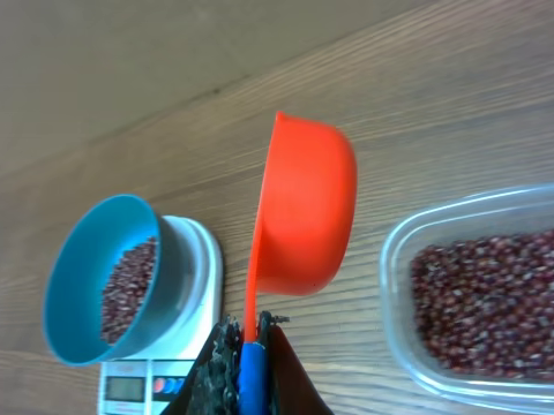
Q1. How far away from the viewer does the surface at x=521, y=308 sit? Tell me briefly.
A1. In camera coordinates, the surface at x=521, y=308 has a depth of 248 mm.

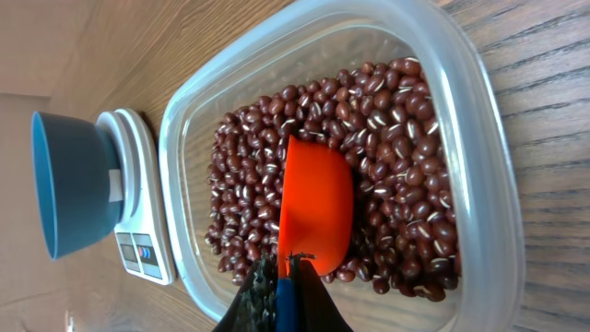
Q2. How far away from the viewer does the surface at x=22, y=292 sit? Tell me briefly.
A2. In camera coordinates, the surface at x=22, y=292 has a depth of 911 mm.

